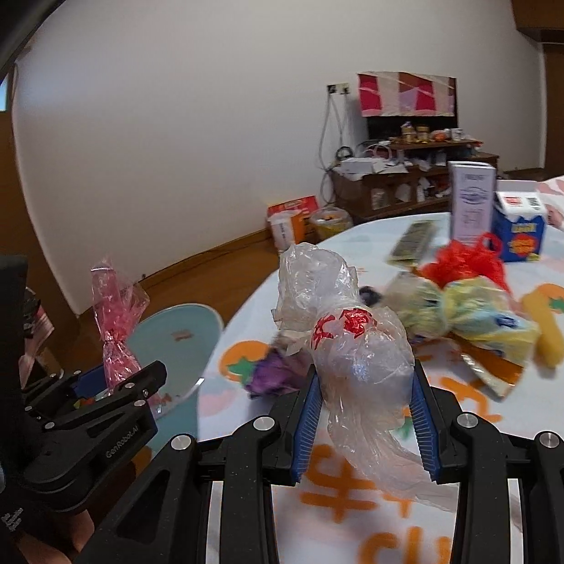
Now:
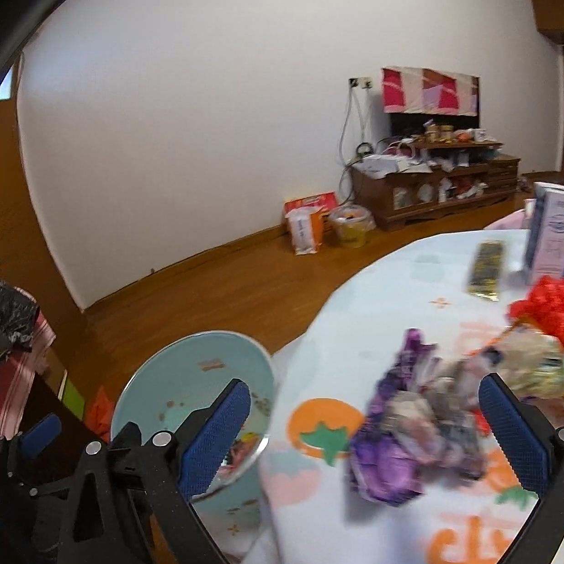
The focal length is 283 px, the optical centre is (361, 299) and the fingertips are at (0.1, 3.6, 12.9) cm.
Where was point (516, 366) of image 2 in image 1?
[397, 307]
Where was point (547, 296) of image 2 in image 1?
[450, 256]
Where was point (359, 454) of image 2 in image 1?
[257, 370]
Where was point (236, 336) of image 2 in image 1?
[200, 306]
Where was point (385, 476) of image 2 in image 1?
[266, 380]
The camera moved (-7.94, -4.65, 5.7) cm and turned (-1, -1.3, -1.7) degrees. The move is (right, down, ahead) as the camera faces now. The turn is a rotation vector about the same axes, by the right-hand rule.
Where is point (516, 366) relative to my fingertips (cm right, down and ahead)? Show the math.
Match in image 1: (397, 307)
Lens distortion: too large to triangulate
Depth by eye ~ 18.3 cm
Right of the camera ~ 11.6 cm
Down from the camera ~ 5.0 cm
Offset = (right, down, depth) - fingertips = (11.6, 5.0, 18.3) - (0.1, 3.6, 12.9) = (11.5, 1.4, 5.4) cm
If I closed now, would that point be between the fingertips? no
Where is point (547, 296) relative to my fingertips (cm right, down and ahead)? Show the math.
Match in image 1: (450, 256)
Lens distortion: too large to triangulate
Depth by eye ~ 23.9 cm
Right of the camera ~ 18.7 cm
Down from the camera ~ -0.3 cm
Offset = (right, down, depth) - fingertips = (18.7, -0.3, 23.9) - (0.1, 3.6, 12.9) = (18.6, -3.9, 11.0) cm
If I closed now, would that point be between the fingertips? no
